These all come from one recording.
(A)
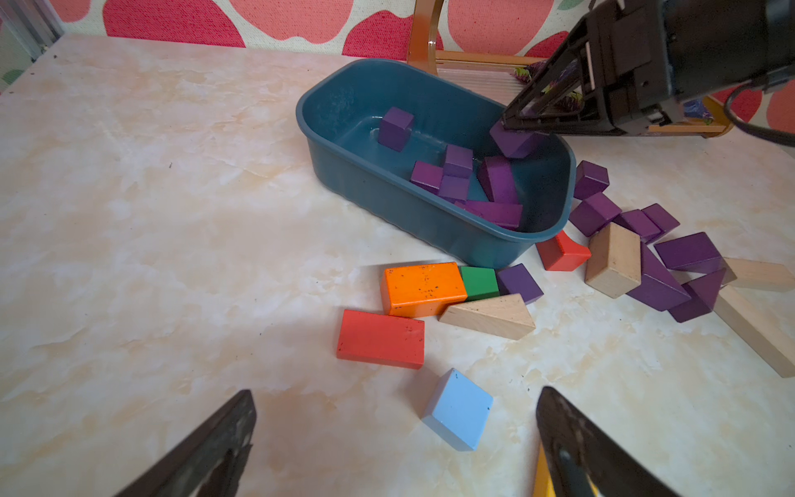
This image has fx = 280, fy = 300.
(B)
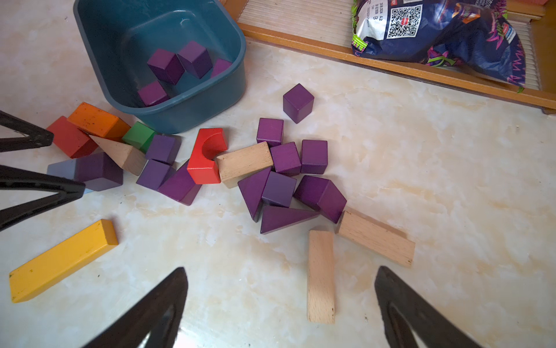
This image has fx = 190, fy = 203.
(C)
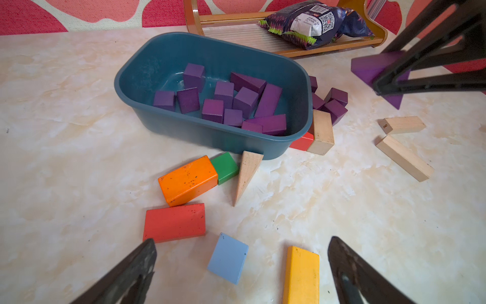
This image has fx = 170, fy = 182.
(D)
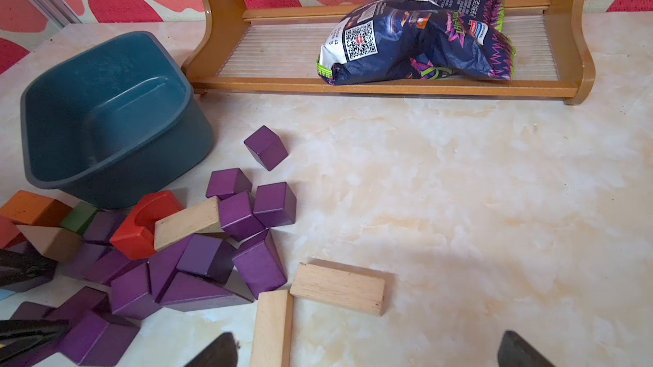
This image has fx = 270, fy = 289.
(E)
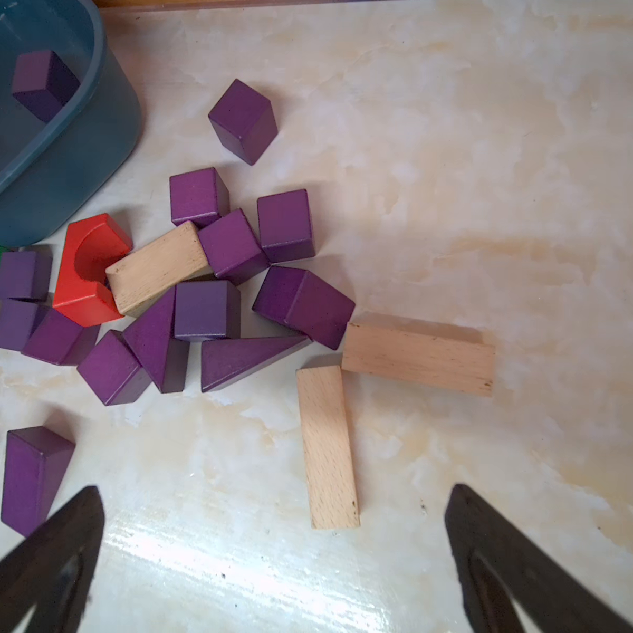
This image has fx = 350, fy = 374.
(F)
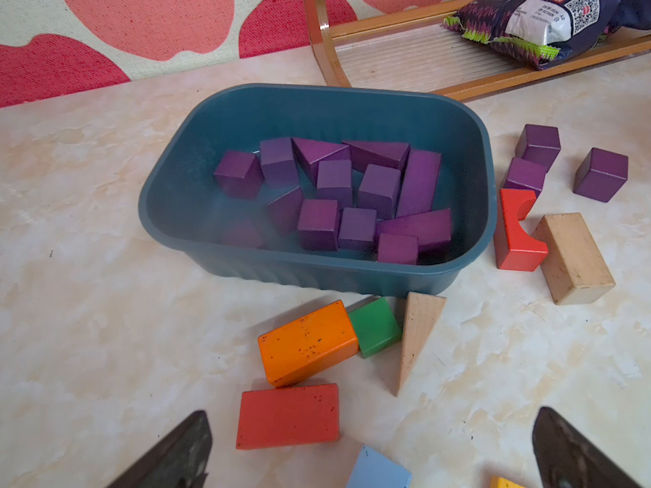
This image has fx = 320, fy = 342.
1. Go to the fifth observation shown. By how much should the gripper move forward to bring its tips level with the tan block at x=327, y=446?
7cm
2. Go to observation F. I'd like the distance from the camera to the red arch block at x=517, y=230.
24cm
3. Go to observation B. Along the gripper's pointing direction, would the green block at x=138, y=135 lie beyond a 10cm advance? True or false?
True
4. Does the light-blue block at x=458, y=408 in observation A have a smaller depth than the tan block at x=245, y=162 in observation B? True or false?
True
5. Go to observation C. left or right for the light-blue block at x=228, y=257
Left
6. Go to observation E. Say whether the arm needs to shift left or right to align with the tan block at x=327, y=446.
Right
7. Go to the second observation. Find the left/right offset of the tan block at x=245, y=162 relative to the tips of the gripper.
Left 4cm
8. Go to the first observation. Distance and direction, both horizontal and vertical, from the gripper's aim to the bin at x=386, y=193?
Left 0cm and up 2cm
